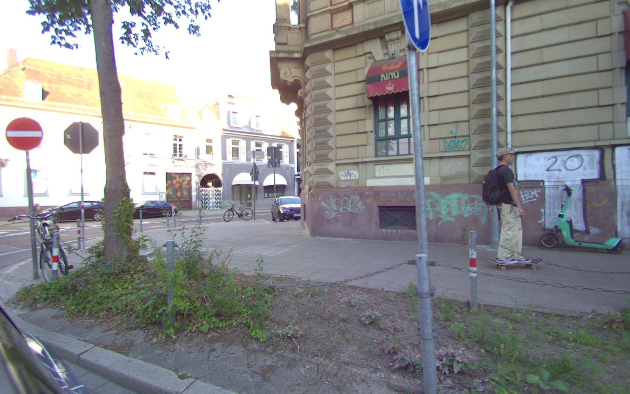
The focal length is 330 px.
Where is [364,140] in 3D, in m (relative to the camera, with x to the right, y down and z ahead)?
(1.39, -1.37, 8.33)

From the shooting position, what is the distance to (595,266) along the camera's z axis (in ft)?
16.2

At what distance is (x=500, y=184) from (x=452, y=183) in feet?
7.90

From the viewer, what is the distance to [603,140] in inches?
238

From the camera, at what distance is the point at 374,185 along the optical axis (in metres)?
8.18

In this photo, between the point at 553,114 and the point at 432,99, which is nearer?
the point at 432,99

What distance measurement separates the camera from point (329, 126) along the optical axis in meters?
8.63

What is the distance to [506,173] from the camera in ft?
16.3

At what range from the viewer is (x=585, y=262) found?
5436mm

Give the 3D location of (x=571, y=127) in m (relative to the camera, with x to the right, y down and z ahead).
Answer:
(5.07, -1.29, 6.35)

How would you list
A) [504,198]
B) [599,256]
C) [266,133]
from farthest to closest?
[266,133] → [599,256] → [504,198]

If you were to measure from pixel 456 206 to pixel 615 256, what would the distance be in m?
2.66

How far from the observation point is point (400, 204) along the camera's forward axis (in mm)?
7727

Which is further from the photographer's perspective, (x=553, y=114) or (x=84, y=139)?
(x=84, y=139)

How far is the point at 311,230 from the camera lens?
903cm

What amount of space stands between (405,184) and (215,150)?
29789mm

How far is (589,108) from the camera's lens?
6.23 metres

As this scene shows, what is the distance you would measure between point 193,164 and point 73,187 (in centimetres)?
1016

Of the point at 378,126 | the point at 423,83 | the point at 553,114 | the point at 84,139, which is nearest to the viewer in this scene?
the point at 423,83

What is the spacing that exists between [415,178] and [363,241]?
190 cm

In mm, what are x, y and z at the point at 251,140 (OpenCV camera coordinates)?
(-6722, -6112, 37291)

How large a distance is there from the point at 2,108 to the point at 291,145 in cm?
2646
